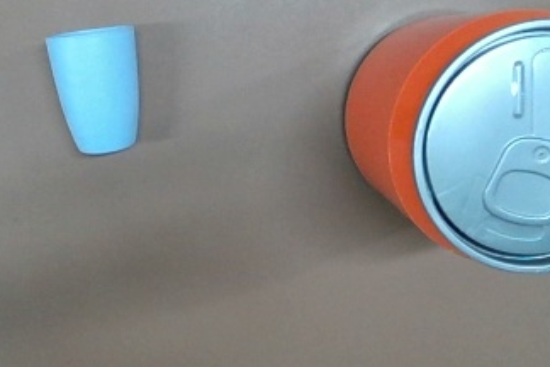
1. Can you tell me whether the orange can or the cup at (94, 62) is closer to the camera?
The orange can.
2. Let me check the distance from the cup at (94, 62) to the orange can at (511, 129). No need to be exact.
13 inches.
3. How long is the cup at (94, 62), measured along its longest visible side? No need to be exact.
4 inches.
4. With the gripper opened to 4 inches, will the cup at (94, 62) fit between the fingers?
Yes.
